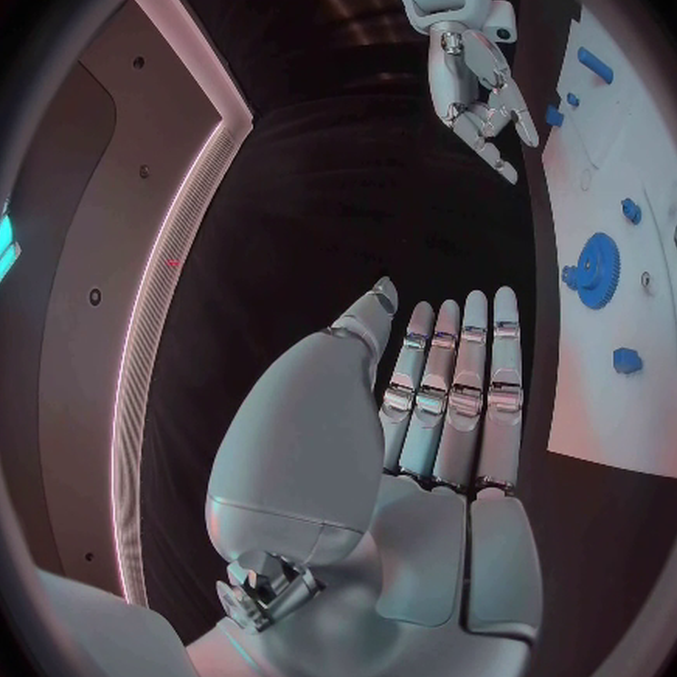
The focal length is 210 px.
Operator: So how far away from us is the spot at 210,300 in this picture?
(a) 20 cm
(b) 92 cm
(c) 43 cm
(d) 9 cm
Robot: b
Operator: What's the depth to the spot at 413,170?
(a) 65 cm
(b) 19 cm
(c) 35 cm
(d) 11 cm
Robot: a
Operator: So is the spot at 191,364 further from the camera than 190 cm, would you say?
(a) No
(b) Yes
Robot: a
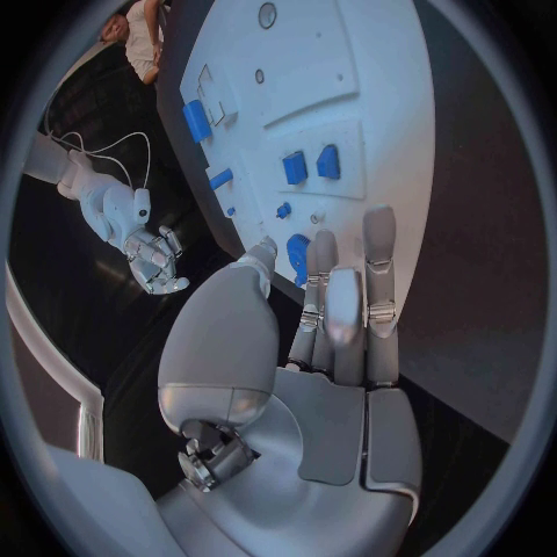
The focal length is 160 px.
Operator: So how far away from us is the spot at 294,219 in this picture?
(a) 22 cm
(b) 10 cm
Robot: a
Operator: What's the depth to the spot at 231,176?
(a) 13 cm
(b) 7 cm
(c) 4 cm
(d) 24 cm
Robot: d
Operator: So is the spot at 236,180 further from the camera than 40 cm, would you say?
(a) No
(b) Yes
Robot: a
